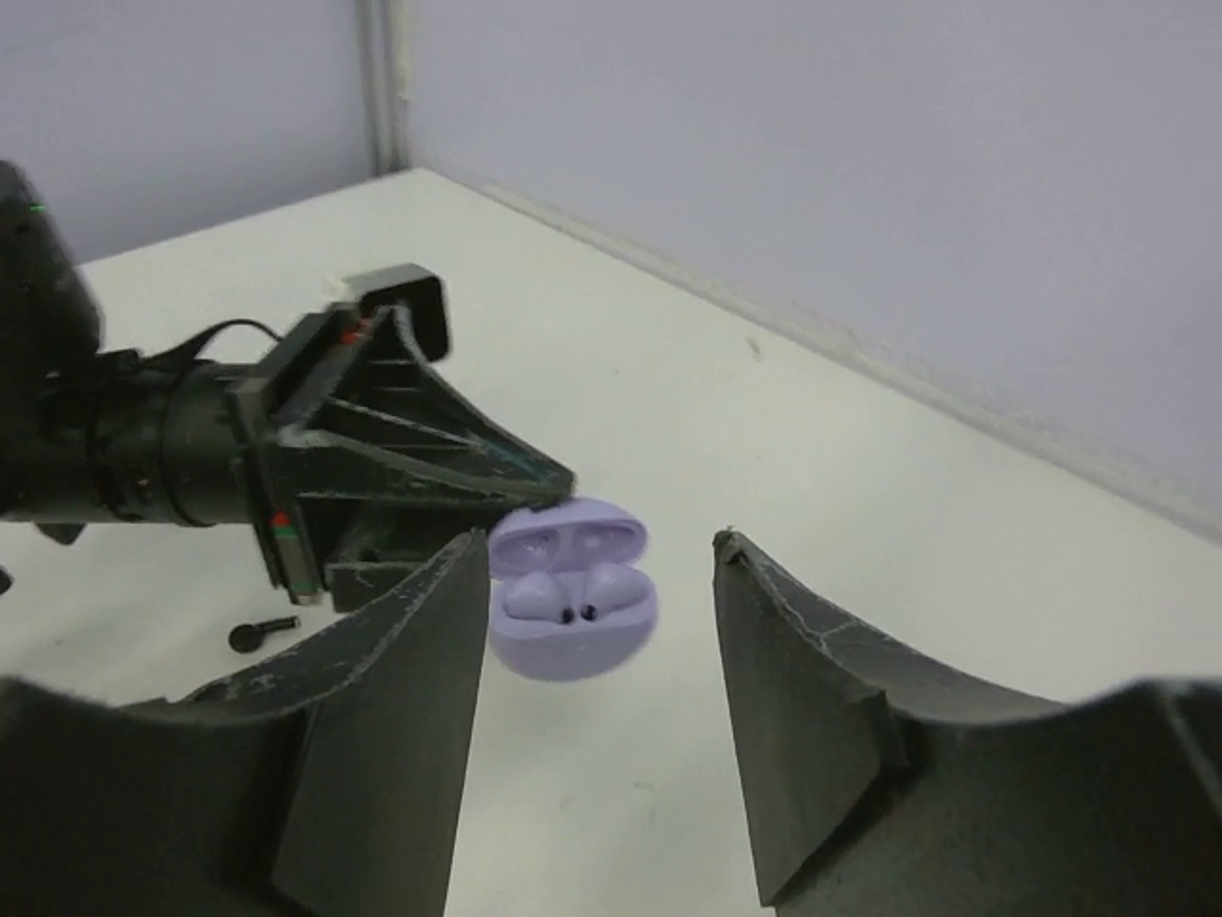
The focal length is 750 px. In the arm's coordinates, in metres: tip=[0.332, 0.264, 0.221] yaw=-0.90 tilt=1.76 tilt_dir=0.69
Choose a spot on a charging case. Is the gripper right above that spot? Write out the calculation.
Charging case: pixel (575, 535)
Where the gripper would land: below the picture
Gap right in the picture ≈ -0.003 m
Gap up in the picture ≈ 0.044 m
Picture right, in the arm's axes = (cos(yaw), sin(yaw)) = (cos(-0.90), sin(-0.90)) = (0.622, -0.783)
Picture up, in the arm's axes = (-sin(yaw), cos(yaw)) = (0.783, 0.622)
Move = gap right · picture right + gap up · picture up = -0.003 · (0.622, -0.783) + 0.044 · (0.783, 0.622) = (0.033, 0.030) m
New position = tip + move = (0.332, 0.264) + (0.033, 0.030) = (0.365, 0.294) m
Distance to move = √(0.033² + 0.030²) = 0.045 m
Lined up (within 0.02 m)? 0.045 ≥ 0.02, so no
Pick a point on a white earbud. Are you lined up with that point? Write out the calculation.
White earbud: pixel (537, 597)
Where the gripper would land: below the picture
Gap right in the picture ≈ -0.012 m
Gap up in the picture ≈ 0.029 m
Picture right, in the arm's axes = (cos(yaw), sin(yaw)) = (cos(-0.90), sin(-0.90)) = (0.622, -0.783)
Picture up, in the arm's axes = (-sin(yaw), cos(yaw)) = (0.783, 0.622)
Move = gap right · picture right + gap up · picture up = -0.012 · (0.622, -0.783) + 0.029 · (0.783, 0.622) = (0.015, 0.027) m
New position = tip + move = (0.332, 0.264) + (0.015, 0.027) = (0.347, 0.291) m
Distance to move = √(0.015² + 0.027²) = 0.031 m
Lined up (within 0.02 m)? 0.031 ≥ 0.02, so no
